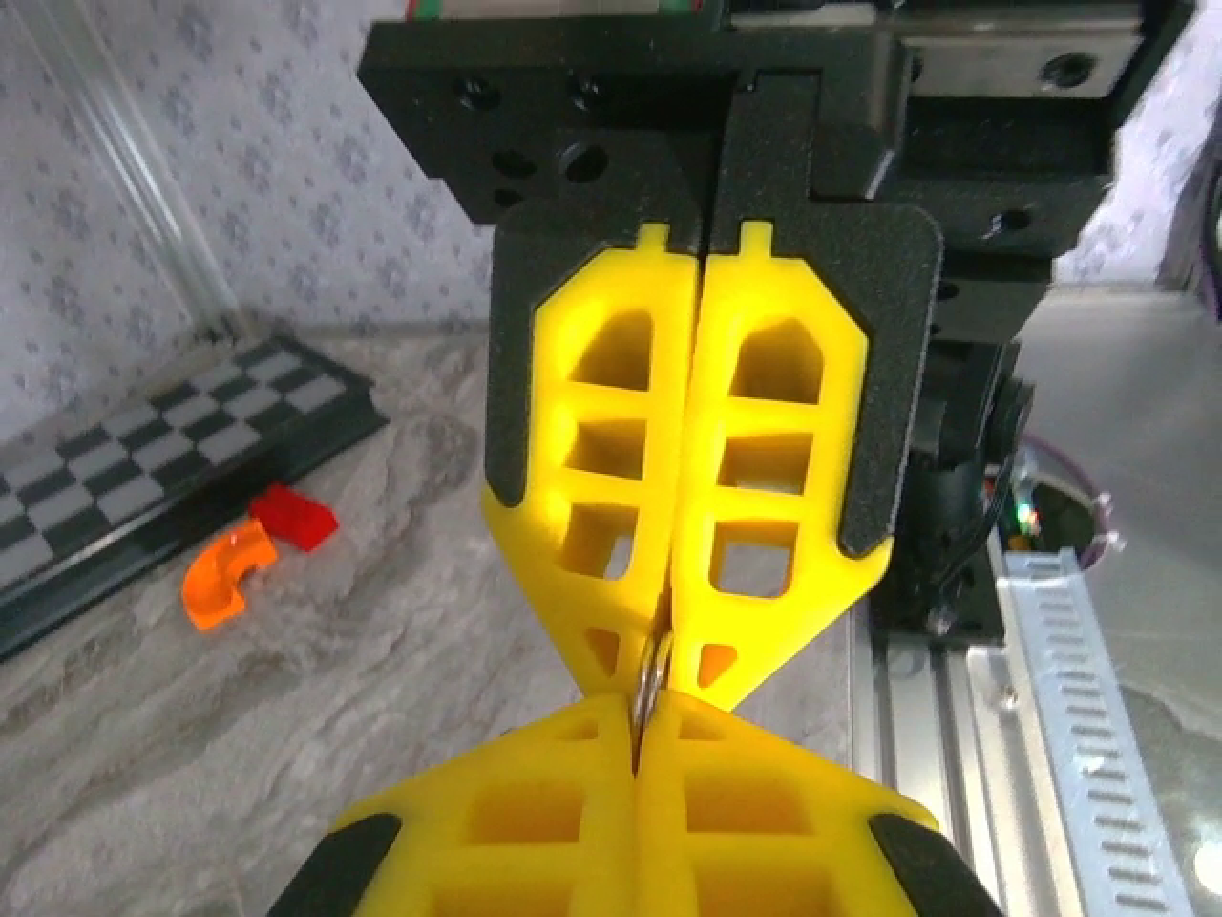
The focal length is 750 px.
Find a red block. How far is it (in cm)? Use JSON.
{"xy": [291, 516], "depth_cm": 54.4}
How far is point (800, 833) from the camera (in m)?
0.065
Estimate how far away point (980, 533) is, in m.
0.419
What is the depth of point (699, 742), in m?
0.077
